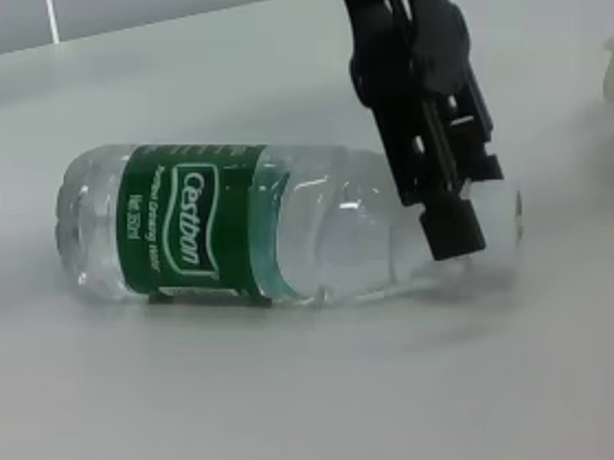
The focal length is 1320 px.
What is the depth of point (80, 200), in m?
0.52
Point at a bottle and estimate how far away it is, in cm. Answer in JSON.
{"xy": [266, 224], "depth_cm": 49.1}
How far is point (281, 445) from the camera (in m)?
0.43
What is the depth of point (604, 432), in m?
0.41
